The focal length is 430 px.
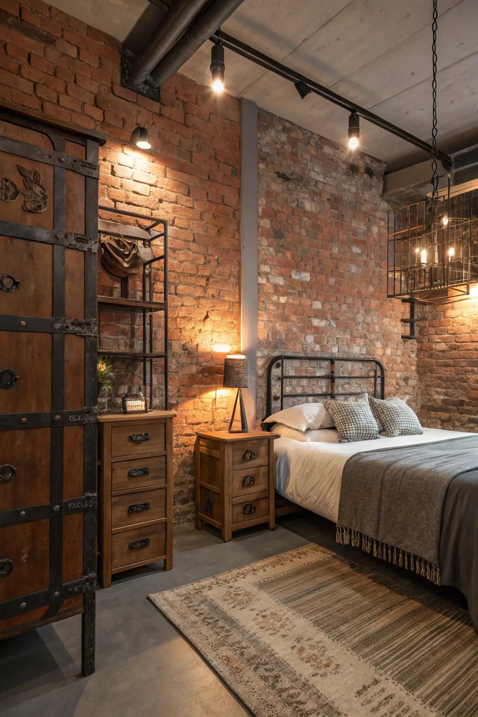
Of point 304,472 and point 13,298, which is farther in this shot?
point 304,472

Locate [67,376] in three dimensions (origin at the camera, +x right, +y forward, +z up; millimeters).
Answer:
(-682, 1714, -71)

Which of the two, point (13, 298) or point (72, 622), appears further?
point (72, 622)

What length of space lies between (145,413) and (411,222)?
13.9 ft

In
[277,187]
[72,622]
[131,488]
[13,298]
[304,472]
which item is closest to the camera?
[13,298]

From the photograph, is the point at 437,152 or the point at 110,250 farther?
the point at 437,152

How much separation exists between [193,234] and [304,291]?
1.34 metres

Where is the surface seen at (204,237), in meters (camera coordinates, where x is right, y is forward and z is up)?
(-0.27, 3.45, 0.96)

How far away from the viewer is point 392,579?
245 centimetres

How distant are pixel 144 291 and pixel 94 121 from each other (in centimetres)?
116

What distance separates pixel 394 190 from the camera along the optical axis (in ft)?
16.2

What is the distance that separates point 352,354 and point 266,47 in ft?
9.43

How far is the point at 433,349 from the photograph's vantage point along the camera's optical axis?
17.3ft

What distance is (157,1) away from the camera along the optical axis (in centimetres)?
258

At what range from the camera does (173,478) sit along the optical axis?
10.3 ft

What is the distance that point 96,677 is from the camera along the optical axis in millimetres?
1683

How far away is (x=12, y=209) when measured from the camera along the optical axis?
1.60 m

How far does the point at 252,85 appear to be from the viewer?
11.6ft

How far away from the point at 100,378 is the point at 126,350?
0.37 metres

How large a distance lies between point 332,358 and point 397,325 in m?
1.32

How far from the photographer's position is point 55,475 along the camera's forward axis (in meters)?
1.68

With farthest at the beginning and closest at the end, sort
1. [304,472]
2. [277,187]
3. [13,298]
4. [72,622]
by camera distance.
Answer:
1. [277,187]
2. [304,472]
3. [72,622]
4. [13,298]

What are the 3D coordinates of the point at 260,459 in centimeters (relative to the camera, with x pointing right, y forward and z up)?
(16, 315, -74)
